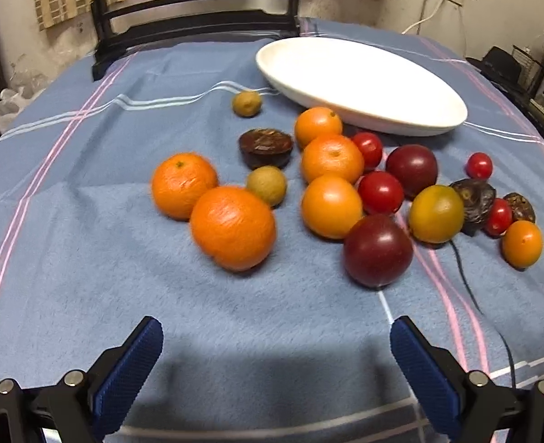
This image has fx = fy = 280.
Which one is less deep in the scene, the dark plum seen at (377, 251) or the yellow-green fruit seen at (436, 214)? dark plum
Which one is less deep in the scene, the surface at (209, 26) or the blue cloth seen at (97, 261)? blue cloth seen at (97, 261)
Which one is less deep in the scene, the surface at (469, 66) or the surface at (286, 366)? surface at (286, 366)
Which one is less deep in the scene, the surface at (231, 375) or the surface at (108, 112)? surface at (231, 375)
